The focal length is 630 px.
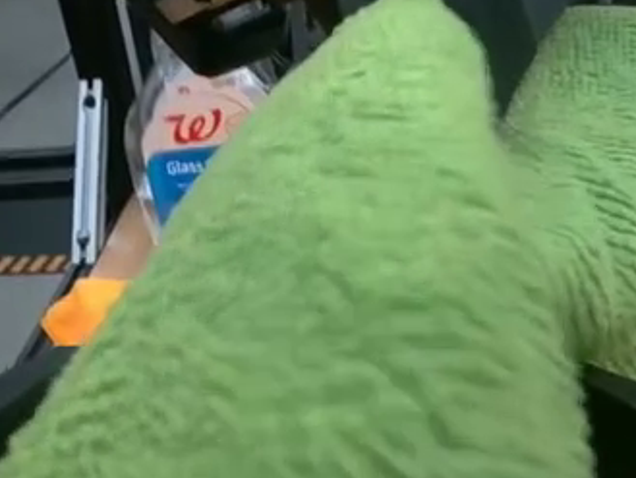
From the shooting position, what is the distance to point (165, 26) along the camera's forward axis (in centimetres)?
19.5

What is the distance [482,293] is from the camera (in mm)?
65

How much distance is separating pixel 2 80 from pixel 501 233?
3889 mm

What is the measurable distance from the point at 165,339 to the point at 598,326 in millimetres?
64

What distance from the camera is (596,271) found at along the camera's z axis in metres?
0.094

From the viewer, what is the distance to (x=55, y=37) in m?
4.006

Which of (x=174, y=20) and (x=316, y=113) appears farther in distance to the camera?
(x=174, y=20)

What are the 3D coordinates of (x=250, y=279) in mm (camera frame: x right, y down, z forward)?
(-7, 4, 66)

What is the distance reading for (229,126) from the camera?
0.414m

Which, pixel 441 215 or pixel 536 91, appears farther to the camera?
pixel 536 91

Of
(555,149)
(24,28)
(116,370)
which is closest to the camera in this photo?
(116,370)

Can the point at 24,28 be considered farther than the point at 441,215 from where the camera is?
Yes

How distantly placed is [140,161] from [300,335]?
1.276 feet

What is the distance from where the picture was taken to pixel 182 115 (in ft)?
1.341

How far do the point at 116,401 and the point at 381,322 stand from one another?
1.07 inches

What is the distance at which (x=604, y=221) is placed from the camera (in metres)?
0.098

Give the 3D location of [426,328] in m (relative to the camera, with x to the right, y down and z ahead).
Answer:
(0.010, 0.009, 0.062)

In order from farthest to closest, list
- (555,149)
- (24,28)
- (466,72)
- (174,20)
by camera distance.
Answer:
(24,28) → (174,20) → (555,149) → (466,72)

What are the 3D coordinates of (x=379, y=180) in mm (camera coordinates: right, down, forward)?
(7, -6, 72)

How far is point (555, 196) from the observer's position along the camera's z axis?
99 millimetres

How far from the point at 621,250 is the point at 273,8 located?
0.140 m

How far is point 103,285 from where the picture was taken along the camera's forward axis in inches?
13.24

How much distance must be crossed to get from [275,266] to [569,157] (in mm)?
62
